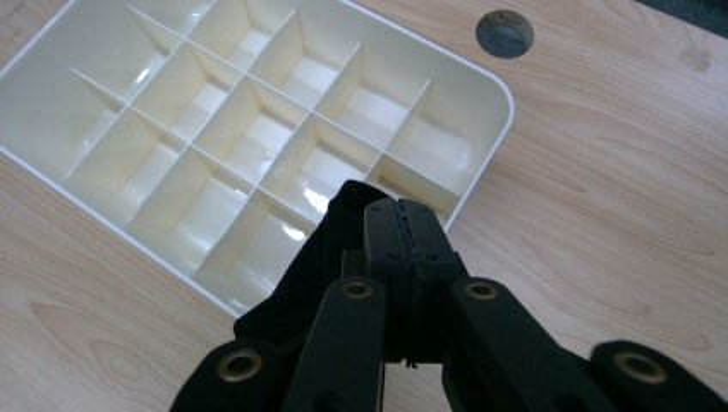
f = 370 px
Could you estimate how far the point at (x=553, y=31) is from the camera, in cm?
32 centimetres, roughly.

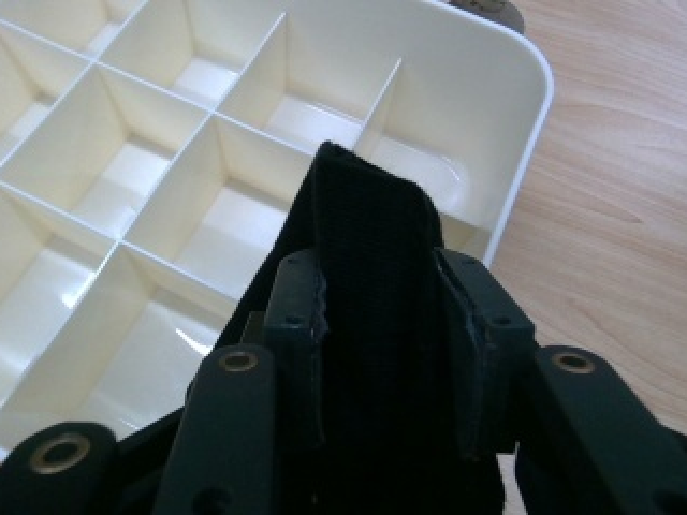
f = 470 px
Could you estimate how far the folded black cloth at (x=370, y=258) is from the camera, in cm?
9 centimetres, roughly.

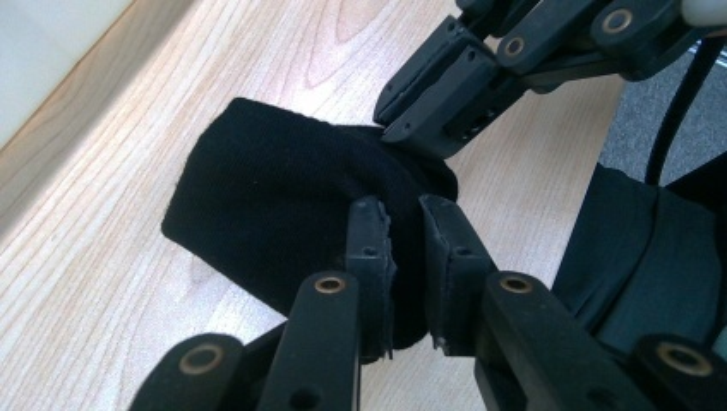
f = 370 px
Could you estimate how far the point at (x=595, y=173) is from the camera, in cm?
25 centimetres, roughly.

